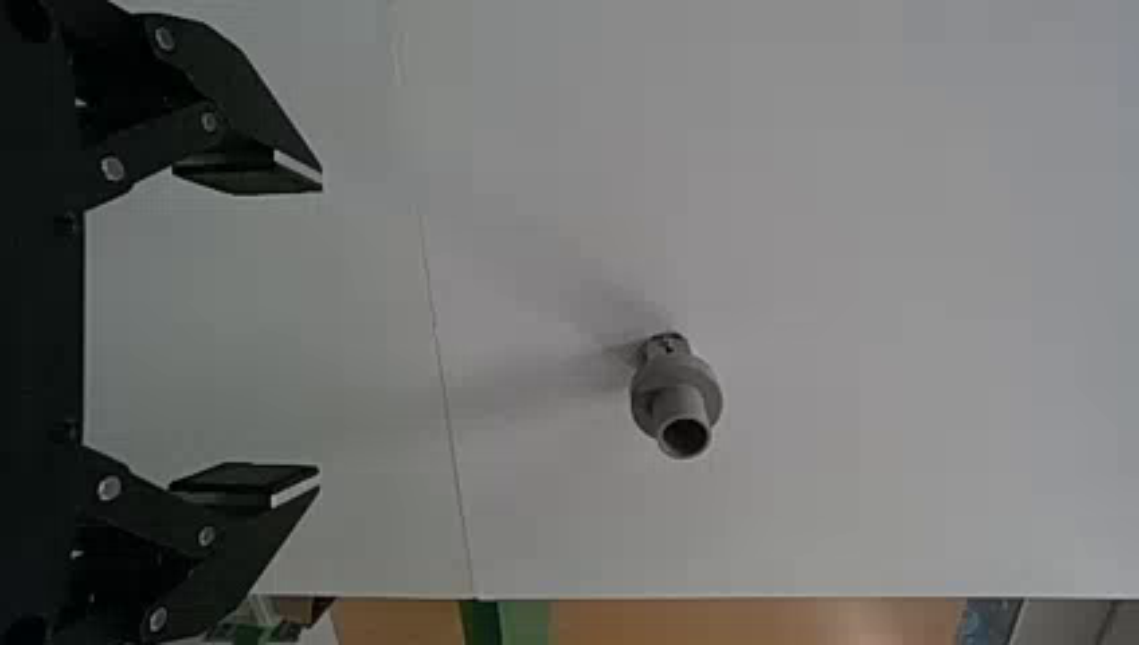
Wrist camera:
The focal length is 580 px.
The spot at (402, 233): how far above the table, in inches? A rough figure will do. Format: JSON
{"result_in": 0}
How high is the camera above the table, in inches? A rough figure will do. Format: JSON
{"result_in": 17}
